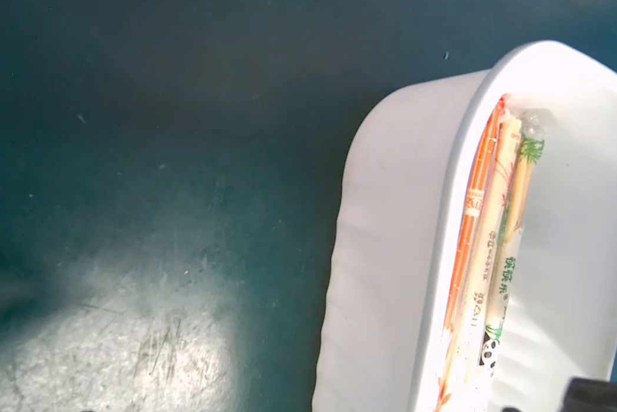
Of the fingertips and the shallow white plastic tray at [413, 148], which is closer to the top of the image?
The shallow white plastic tray at [413, 148] is nearer the top of the image than the fingertips.
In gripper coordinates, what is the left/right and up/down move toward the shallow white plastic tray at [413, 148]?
In the gripper frame, pointing the fingers straight at the shallow white plastic tray at [413, 148] calls for a shift of 3.6 centimeters to the right and 3.9 centimeters up.
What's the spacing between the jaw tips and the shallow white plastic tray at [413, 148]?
The fingertips are 7.5 centimeters from the shallow white plastic tray.
